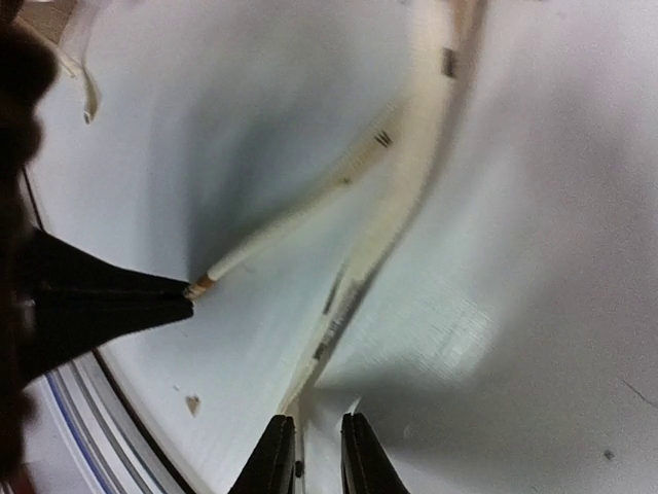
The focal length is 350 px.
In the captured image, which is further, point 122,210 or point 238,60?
point 122,210

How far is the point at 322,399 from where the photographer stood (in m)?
0.10

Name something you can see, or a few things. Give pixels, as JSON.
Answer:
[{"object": "wider tie", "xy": [355, 283]}]

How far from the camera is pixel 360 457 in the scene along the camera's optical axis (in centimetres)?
7.0

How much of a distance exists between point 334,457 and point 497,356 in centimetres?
5.8

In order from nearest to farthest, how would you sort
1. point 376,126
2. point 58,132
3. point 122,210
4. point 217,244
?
1. point 376,126
2. point 217,244
3. point 122,210
4. point 58,132

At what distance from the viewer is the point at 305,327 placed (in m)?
0.10

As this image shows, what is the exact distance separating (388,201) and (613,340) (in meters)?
0.07

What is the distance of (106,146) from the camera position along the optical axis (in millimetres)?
179

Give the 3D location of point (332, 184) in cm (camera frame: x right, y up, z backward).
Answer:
(0.3, 1.9, -10.3)

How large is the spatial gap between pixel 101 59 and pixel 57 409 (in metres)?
0.26

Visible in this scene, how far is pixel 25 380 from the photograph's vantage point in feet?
0.20

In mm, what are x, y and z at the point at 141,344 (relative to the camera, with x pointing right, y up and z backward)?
(-85, -46, -148)

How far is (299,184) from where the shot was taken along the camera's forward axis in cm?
10.9

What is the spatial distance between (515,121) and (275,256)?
0.267 feet

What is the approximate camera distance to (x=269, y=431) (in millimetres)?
81

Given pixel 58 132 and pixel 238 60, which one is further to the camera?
pixel 58 132

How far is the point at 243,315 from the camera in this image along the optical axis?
4.61 inches
